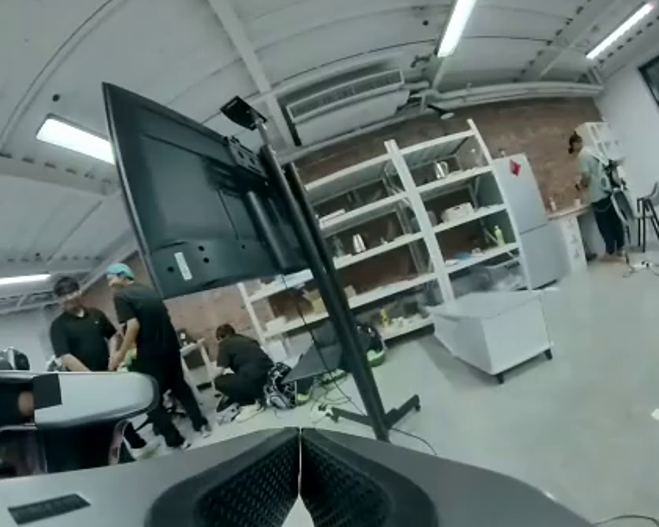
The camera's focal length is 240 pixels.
**Question:** does the spot at pixel x=123, y=214 exceed 4ft in distance from the camera
**Answer:** Yes.

**Question:** Give me the depth of the white cabinet @ x=491, y=330. Answer in a sentence.
**Answer:** Looking through the camera, the white cabinet @ x=491, y=330 is about 4.0ft away.

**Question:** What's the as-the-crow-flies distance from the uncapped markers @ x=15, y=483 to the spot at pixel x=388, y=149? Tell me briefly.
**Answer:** I can't spot any uncapped markers.

